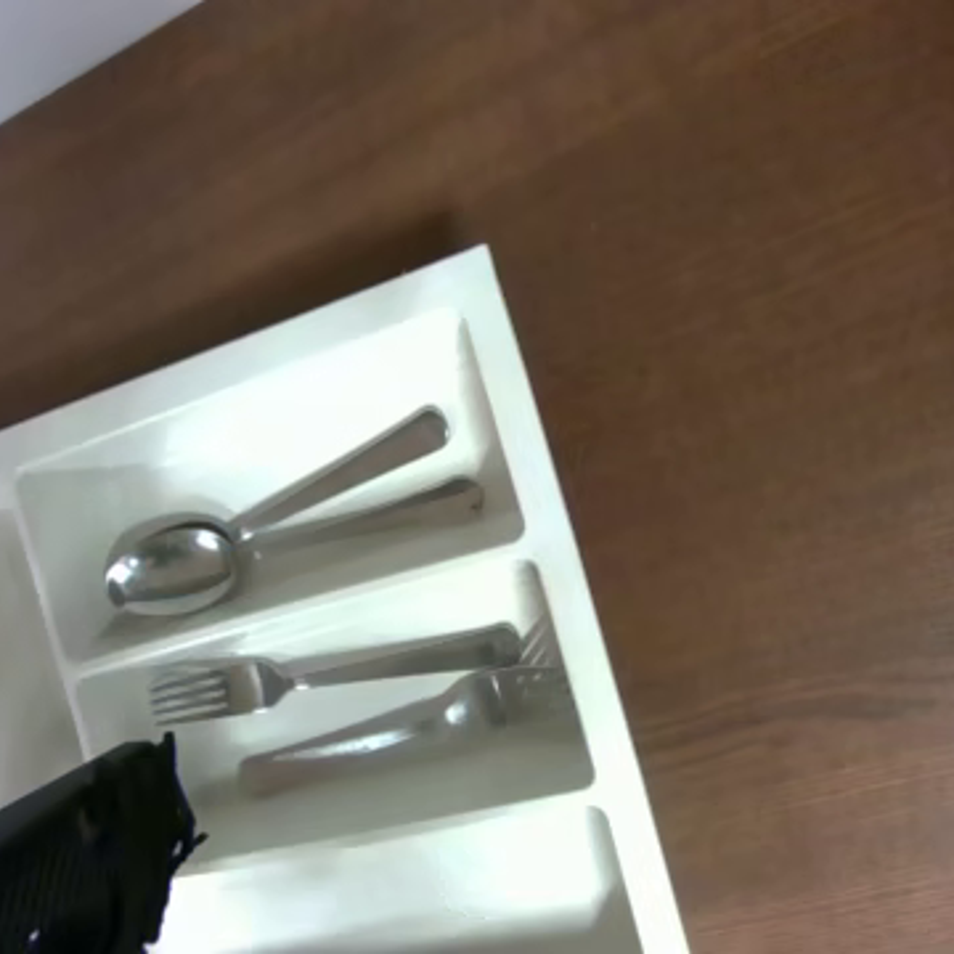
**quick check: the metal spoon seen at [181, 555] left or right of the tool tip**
left

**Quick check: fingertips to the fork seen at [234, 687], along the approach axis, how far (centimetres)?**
26.9 cm

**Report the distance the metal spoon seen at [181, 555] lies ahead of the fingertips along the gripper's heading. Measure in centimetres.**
28.9 cm

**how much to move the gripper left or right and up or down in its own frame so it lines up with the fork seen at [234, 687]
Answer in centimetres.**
left: 17.4 cm / down: 20.1 cm

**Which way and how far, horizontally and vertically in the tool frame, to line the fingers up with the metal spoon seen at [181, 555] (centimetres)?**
left: 19.7 cm / down: 13.7 cm

